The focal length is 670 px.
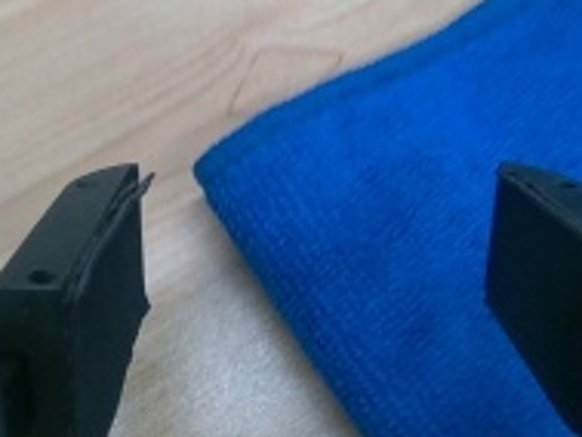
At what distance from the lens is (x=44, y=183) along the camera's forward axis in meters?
0.14

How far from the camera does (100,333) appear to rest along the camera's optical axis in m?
0.07

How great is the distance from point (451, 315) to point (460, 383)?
0.01m

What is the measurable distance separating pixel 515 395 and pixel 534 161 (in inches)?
2.00

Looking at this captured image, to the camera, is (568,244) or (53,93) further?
(53,93)

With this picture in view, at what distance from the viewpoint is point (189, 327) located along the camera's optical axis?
129mm

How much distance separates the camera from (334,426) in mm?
124

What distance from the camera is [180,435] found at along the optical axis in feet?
0.40

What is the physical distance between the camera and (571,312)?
8.2 centimetres

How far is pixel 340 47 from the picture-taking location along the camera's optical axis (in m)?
0.16

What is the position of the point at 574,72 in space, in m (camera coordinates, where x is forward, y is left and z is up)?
(0.153, -0.064, 0.033)

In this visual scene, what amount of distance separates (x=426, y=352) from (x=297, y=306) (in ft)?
0.09

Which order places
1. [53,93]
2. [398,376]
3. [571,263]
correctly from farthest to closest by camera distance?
[53,93] > [398,376] > [571,263]

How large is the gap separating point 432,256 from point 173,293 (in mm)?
51

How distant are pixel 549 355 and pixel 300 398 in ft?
0.17

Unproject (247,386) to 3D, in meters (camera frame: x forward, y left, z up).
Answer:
(0.125, 0.008, -0.031)

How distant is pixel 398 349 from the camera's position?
0.10 metres

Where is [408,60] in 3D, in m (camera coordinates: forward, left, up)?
(0.148, -0.026, 0.035)

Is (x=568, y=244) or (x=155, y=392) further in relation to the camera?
(x=155, y=392)

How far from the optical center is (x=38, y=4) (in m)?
0.16

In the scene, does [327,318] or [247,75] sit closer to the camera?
[327,318]

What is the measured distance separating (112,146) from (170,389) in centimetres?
5.3

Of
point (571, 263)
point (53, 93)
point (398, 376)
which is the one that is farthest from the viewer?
point (53, 93)
